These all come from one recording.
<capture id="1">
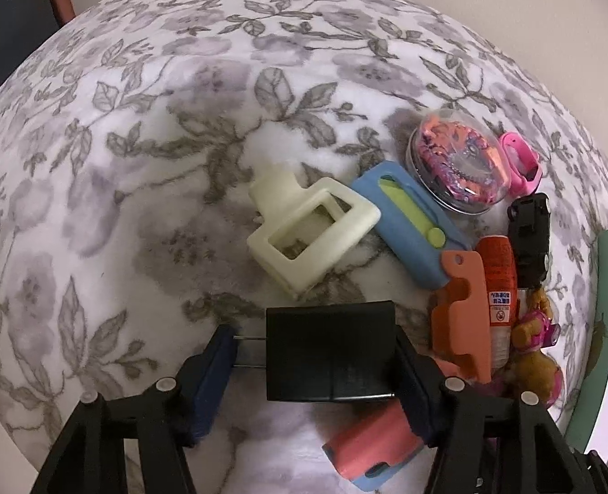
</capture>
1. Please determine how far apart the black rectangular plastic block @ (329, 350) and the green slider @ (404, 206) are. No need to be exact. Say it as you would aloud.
eight centimetres
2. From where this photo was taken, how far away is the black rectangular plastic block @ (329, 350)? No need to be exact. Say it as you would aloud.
ten centimetres
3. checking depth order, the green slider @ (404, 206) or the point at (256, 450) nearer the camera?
the point at (256, 450)
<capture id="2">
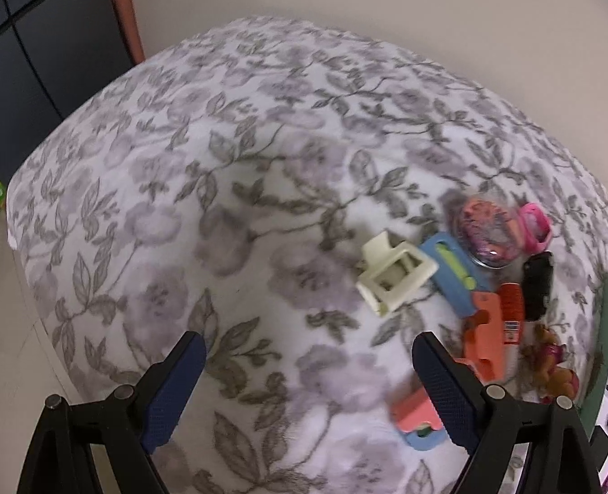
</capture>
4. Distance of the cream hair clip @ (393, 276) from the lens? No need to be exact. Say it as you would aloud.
eighteen centimetres
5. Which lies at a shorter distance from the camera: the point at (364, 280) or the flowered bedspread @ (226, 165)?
the point at (364, 280)
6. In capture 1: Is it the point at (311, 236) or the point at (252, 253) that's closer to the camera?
the point at (252, 253)
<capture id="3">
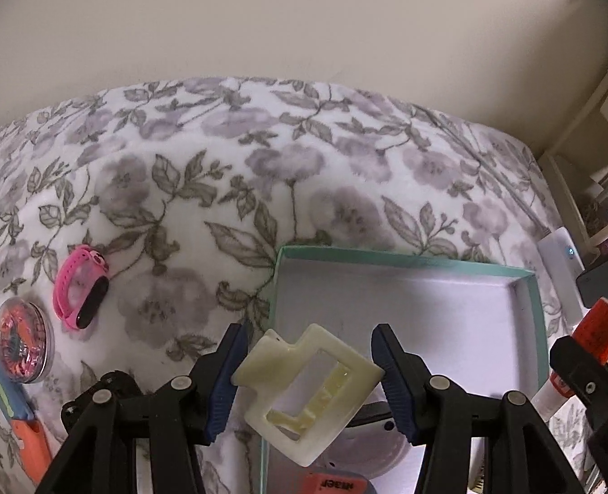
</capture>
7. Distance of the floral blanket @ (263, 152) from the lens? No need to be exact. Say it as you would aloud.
twenty-five centimetres
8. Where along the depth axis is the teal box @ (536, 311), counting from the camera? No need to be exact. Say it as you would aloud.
eighteen centimetres
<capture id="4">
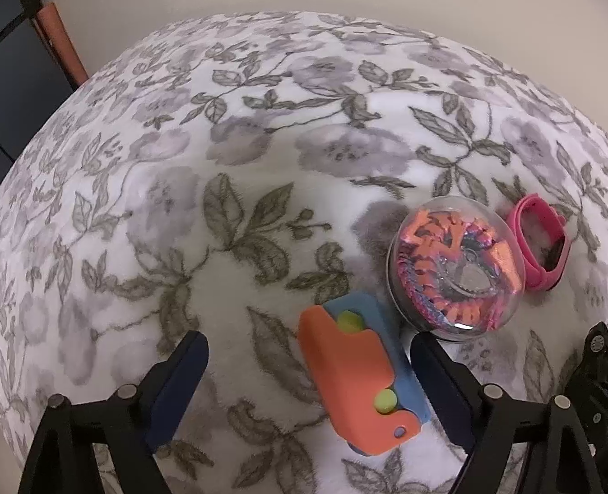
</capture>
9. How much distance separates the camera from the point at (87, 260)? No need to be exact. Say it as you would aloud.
sixteen centimetres
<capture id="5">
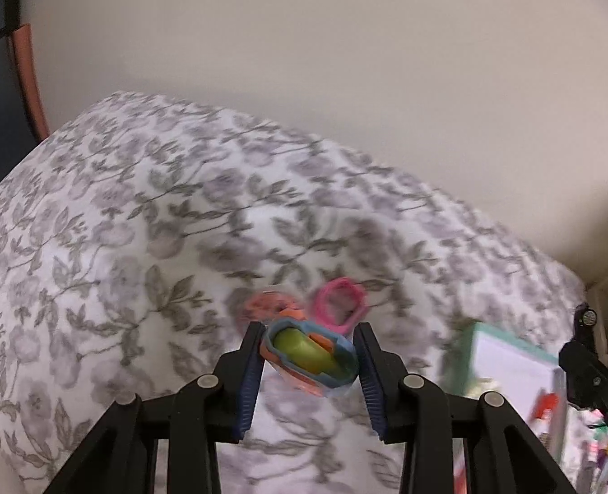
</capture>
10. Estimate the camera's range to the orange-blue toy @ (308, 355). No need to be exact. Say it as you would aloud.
nine centimetres
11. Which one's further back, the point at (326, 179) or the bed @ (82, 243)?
the point at (326, 179)
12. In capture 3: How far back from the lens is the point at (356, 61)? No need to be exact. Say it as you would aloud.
thirty centimetres
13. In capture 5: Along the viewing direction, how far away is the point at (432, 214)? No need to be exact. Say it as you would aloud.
forty centimetres
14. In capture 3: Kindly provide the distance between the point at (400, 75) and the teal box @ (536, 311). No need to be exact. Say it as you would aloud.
thirty-three centimetres
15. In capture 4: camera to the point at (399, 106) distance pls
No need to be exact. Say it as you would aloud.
twenty centimetres
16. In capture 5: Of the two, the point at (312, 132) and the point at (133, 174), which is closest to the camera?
the point at (133, 174)
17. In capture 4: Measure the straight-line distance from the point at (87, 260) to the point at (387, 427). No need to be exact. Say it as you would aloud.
twenty-two centimetres
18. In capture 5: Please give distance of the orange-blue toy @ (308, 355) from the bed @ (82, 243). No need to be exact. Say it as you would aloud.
thirty-five centimetres
